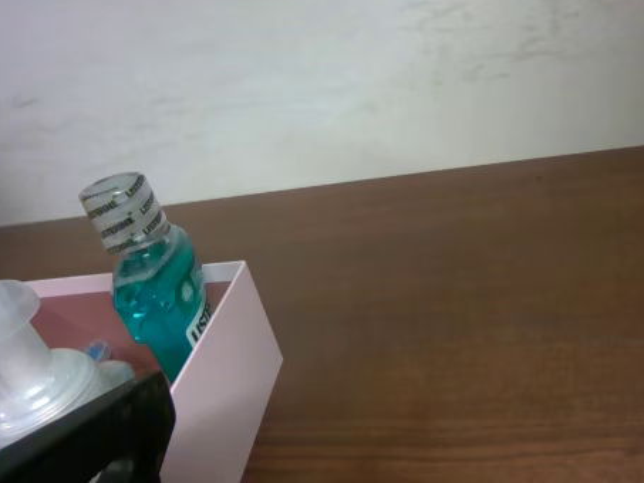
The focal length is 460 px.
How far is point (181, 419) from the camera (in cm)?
9.1
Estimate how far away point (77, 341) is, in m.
0.35
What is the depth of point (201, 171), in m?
0.64
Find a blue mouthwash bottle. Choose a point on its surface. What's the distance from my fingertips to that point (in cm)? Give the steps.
Where the fingertips would meet: at (391, 394), depth ≈ 9.5 cm
Blue mouthwash bottle: at (161, 304), depth ≈ 23.1 cm
Forward = object depth - fingertip depth = 23.1 - 9.5 = 13.6 cm
Right of the fingertips ≈ -11.6 cm
Down from the fingertips ≈ 0.5 cm
Total distance = √(forward² + right² + down²) = √(13.6² + (-11.6)² + 0.5²) = 17.9 cm
